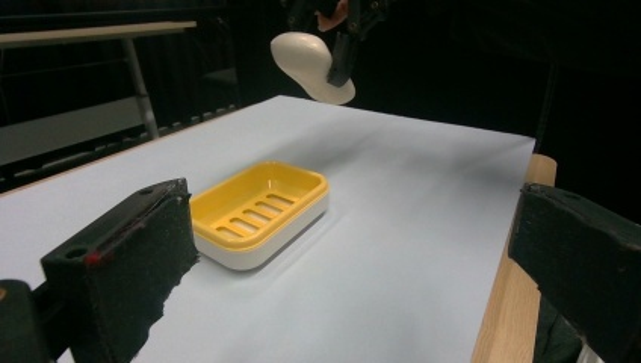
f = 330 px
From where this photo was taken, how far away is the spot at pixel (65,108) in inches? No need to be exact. Approx. 68 inches
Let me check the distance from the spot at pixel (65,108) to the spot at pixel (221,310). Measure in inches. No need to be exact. Approx. 80 inches
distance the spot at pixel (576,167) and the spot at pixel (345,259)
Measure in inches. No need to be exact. Approx. 22 inches
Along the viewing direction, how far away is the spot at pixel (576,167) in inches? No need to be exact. Approx. 24 inches
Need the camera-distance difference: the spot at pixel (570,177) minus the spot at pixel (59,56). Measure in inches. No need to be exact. Approx. -40 inches
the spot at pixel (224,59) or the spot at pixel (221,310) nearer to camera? The spot at pixel (221,310)
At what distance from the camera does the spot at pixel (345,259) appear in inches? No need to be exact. Approx. 11 inches
